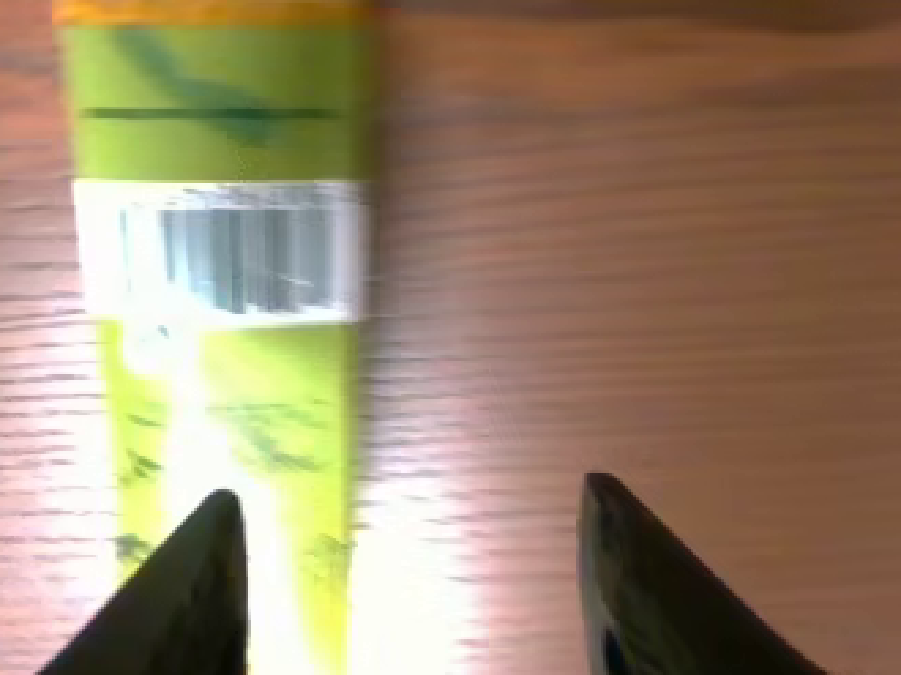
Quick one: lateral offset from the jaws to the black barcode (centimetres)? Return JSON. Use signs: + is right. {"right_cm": -2.3}
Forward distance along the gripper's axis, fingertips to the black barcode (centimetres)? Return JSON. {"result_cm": 3.5}
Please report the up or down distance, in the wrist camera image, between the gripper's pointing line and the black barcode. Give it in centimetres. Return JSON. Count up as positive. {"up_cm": 1.9}
